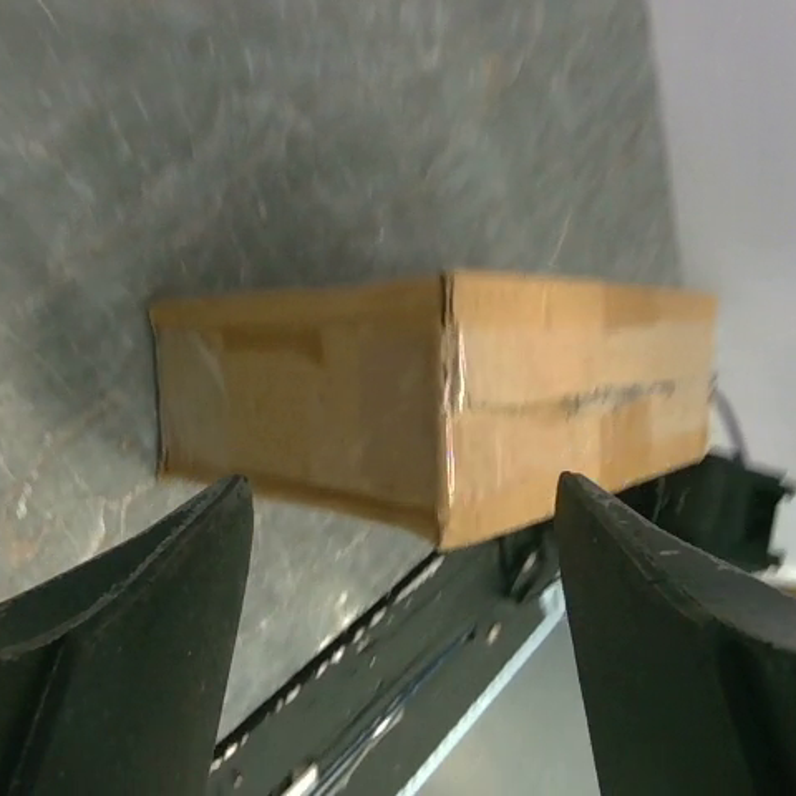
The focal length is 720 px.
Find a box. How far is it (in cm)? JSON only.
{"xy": [407, 398], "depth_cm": 20.4}
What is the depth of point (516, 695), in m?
0.529
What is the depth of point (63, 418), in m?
0.280
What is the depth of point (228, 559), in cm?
12.8
